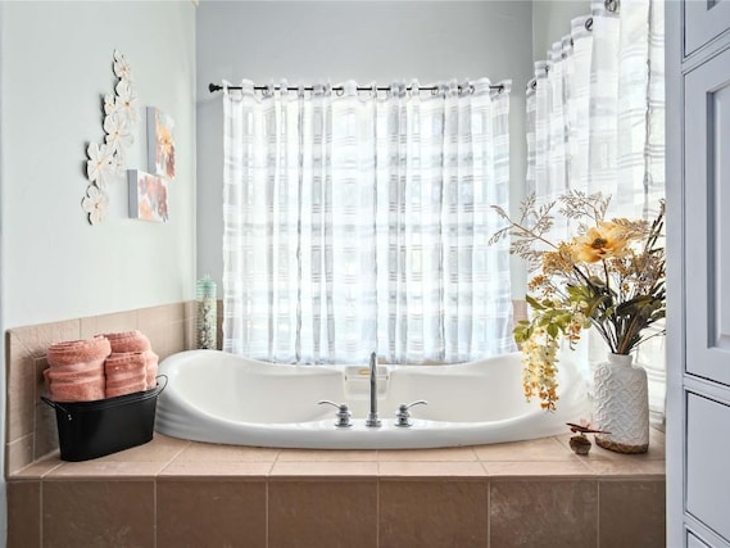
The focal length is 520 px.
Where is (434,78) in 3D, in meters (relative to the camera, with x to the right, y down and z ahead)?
(0.39, -1.09, 2.91)

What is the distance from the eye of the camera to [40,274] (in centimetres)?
161

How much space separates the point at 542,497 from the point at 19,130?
6.07 ft

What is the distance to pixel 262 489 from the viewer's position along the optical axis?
1.47 m

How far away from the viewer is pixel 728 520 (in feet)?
2.79

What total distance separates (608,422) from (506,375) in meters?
0.84

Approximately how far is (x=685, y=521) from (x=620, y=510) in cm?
54

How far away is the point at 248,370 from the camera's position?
2634 mm

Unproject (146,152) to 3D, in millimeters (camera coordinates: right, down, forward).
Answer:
(-987, -552, 2349)

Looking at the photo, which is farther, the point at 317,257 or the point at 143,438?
the point at 317,257

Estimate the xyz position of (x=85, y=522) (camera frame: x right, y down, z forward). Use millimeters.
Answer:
(-791, 704, 1468)

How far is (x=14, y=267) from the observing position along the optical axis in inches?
59.1

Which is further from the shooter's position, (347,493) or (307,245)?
(307,245)

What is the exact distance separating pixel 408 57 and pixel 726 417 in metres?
2.55

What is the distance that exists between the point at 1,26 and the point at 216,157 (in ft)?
4.96

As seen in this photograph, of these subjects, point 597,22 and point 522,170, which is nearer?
point 597,22

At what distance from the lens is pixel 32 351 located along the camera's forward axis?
5.13 ft

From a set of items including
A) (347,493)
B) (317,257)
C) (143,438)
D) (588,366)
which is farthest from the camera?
(317,257)

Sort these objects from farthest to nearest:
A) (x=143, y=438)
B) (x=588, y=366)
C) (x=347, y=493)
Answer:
1. (x=588, y=366)
2. (x=143, y=438)
3. (x=347, y=493)

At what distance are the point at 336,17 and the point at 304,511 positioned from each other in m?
2.57

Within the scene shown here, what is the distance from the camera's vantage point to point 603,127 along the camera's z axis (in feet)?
6.70

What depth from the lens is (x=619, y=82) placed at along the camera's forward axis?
6.27 ft

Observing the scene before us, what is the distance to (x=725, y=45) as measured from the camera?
2.73 feet
